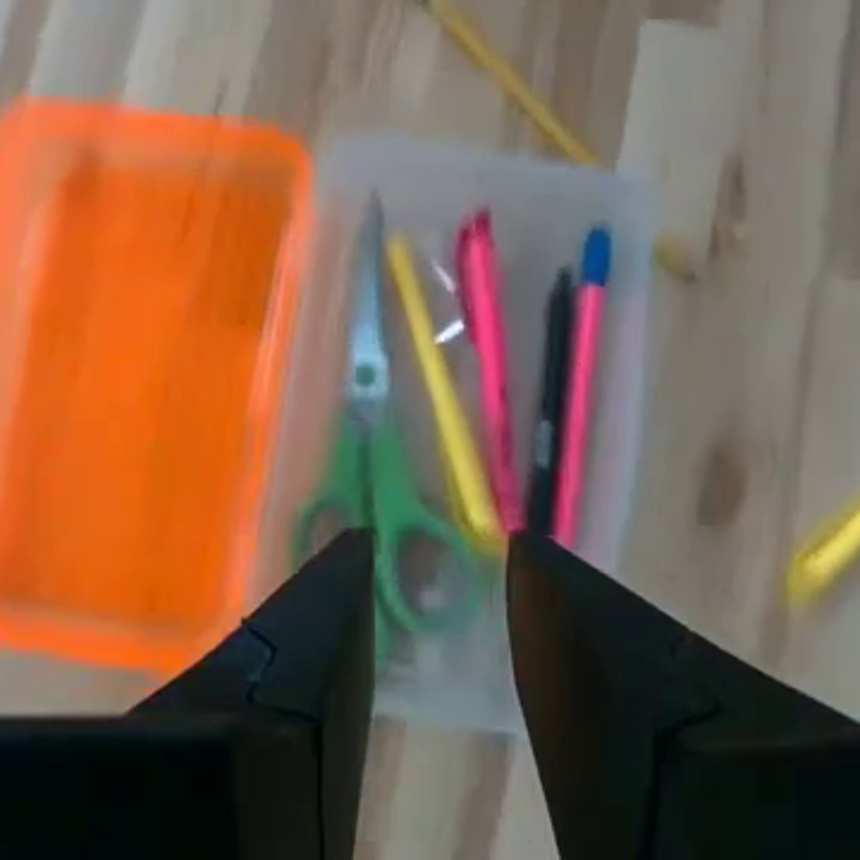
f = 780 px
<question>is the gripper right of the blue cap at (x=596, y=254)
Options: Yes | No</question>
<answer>No</answer>
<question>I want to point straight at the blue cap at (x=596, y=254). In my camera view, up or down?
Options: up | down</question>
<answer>up</answer>
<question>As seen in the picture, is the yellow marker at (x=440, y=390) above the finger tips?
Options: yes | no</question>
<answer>yes</answer>
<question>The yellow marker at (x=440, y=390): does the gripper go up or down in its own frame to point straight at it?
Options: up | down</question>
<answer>down</answer>
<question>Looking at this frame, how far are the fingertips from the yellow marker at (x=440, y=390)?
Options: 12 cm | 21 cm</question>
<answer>21 cm</answer>
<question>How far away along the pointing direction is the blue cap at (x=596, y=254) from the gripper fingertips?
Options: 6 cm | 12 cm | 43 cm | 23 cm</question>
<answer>23 cm</answer>
